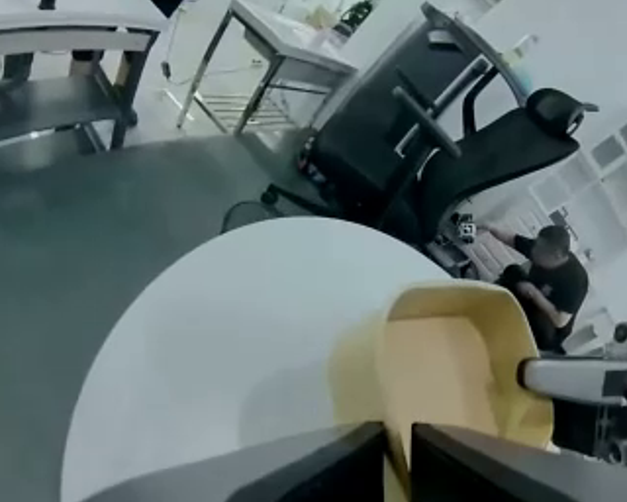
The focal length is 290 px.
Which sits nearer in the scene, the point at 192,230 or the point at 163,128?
the point at 192,230

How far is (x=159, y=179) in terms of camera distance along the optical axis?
1.097m

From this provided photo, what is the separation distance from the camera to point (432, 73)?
3.728 ft

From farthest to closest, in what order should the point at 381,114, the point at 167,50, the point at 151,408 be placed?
the point at 167,50, the point at 381,114, the point at 151,408

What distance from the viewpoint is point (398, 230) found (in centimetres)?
98.2

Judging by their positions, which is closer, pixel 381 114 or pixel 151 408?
pixel 151 408

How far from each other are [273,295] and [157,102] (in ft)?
6.586

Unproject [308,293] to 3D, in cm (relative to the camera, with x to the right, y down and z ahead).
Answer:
(-0.5, 3.4, 24.1)

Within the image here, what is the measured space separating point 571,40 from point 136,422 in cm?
295.9

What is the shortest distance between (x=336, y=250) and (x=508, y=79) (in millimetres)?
1295

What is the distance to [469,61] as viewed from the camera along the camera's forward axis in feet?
3.466

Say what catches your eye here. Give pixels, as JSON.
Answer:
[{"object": "bench", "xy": [26, 2]}]

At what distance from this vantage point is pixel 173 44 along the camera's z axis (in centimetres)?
228.2

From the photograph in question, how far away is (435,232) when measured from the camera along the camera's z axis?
0.954m

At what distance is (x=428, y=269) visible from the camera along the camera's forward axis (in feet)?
1.191

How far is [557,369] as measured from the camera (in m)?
0.152

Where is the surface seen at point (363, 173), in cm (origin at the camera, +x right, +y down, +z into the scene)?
(14.7, -24.0, 89.9)

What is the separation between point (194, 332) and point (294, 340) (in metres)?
0.069
